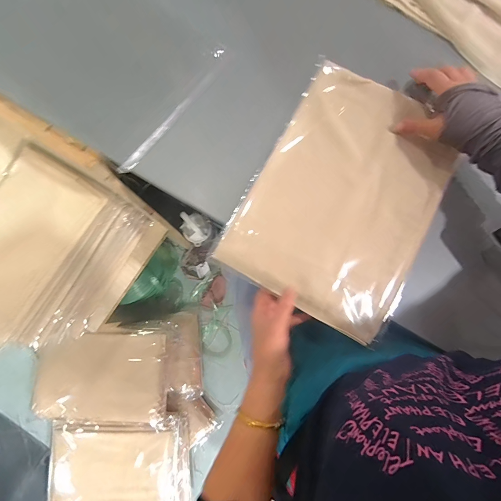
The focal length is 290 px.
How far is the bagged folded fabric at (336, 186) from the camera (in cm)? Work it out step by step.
Endpoints: (417, 102), (297, 308)
Actual span ≈ 34.9 cm
Span in the image = √((417 − 297)² + (308 − 102)²) = 238 px
Distance from the camera = focal length × actual span ÷ span in the image = 290 × 34.9 ÷ 238 = 42.5 cm
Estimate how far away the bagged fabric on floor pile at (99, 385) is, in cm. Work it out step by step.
Endpoints: (34, 382), (167, 382)
Actual span ≈ 40.9 cm
Span in the image = 167 − 34 = 133 px
Distance from the camera = focal length × actual span ÷ span in the image = 290 × 40.9 ÷ 133 = 89.2 cm
